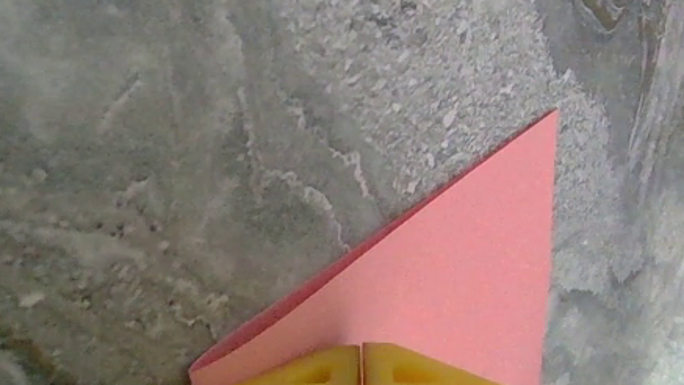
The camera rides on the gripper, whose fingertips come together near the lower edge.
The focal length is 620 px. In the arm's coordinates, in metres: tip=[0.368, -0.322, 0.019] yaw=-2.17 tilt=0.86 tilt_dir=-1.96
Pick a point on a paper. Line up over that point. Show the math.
Paper: pixel (467, 257)
Where the gripper would land: (337, 366)
Offset right in the image ≈ 0.036 m
Offset up in the image ≈ 0.005 m
Image right, in the arm's axes = (cos(yaw), sin(yaw)) = (cos(-2.17), sin(-2.17)) = (-0.564, -0.826)
Image up, in the arm's axes = (-sin(yaw), cos(yaw)) = (0.826, -0.564)
Move = offset right × image right + offset up × image up = 0.036 × (-0.564, -0.826) + 0.005 × (0.826, -0.564) = (-0.016, -0.033) m
New position = tip + move = (0.368, -0.322) + (-0.016, -0.033) = (0.352, -0.355) m
Distance to move = √((-0.016)² + (-0.033)²) = 0.037 m
Already lined up (within 0.02 m)? 0.037 ≥ 0.02, so no
